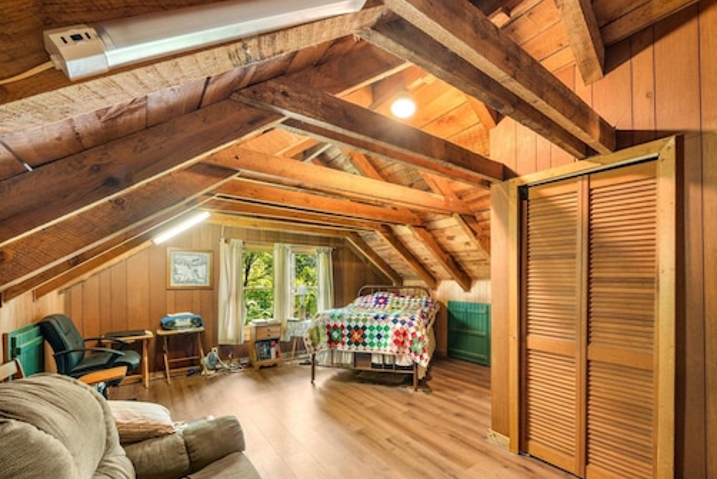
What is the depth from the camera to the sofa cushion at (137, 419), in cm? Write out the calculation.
Edge pixels: (115, 423), (174, 423)
Real size parallel to the image plane ≈ 30.6 cm
Size in pixels = 174 - 115 = 59 px
Focal length ≈ 320 px
Distance from the camera = focal length × real size / size in pixels = 320 × 30.6 / 59 = 166.0 cm
